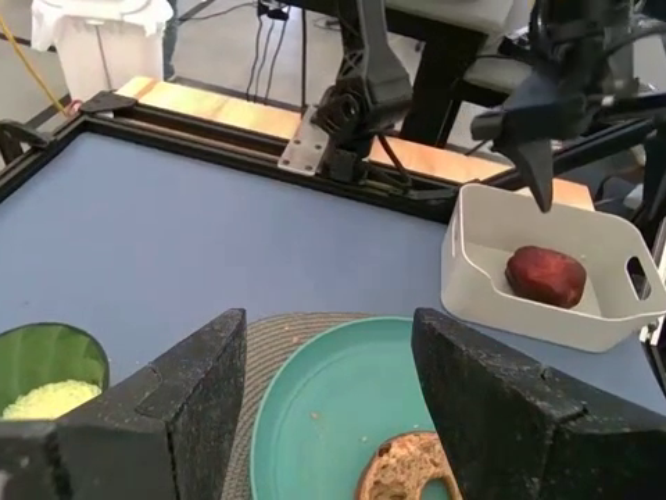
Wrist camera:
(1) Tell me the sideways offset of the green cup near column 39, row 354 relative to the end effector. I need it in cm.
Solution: Left: 17.9 centimeters.
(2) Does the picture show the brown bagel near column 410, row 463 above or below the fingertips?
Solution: Below.
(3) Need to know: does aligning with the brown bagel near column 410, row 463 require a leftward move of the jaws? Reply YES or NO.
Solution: NO.
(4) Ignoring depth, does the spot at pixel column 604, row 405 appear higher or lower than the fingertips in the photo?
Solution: Lower.
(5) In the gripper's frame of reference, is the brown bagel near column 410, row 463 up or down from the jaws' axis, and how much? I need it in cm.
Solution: Down: 19.9 centimeters.
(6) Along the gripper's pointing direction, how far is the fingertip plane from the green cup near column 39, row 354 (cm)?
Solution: 15.7 centimeters.
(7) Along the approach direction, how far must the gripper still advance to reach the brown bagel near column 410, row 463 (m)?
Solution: 0.159 meters.
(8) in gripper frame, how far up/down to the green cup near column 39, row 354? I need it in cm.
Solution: Down: 10.7 centimeters.
